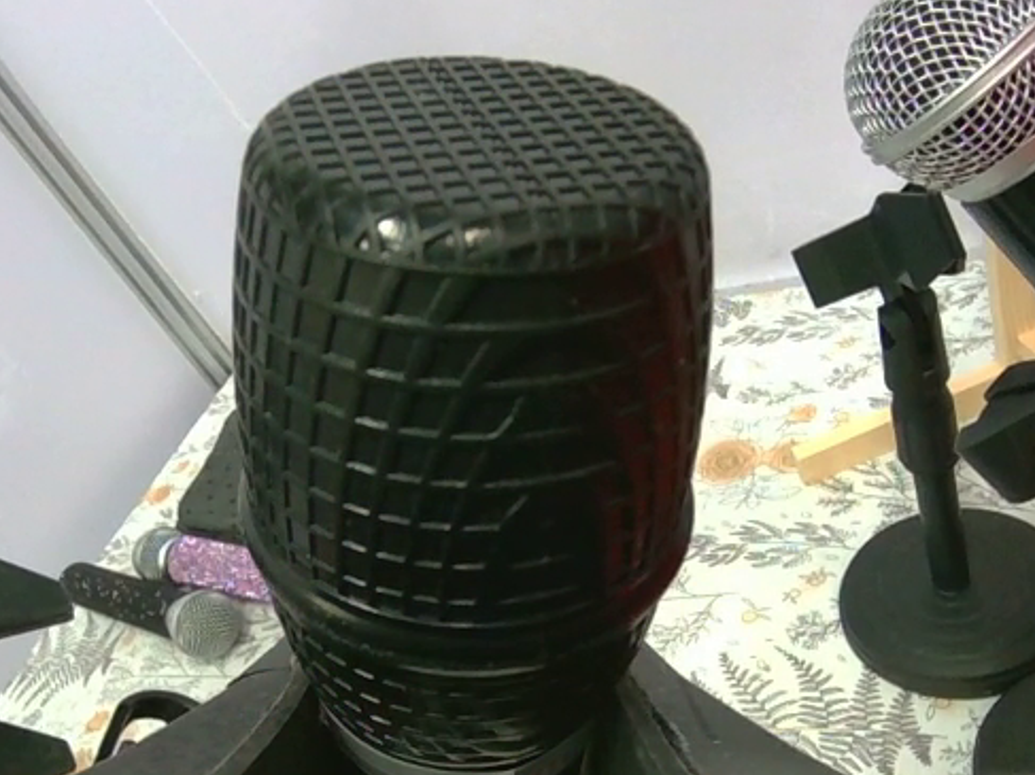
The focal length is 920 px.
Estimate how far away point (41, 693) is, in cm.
77.6
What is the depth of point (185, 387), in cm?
103.1
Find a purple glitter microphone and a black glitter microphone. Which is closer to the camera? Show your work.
Purple glitter microphone: pixel (185, 559), depth ≈ 73.8 cm
Black glitter microphone: pixel (474, 247), depth ≈ 6.4 cm
Comparison: 6.4 < 73.8
Closer to the camera: black glitter microphone
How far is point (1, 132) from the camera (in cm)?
86.1
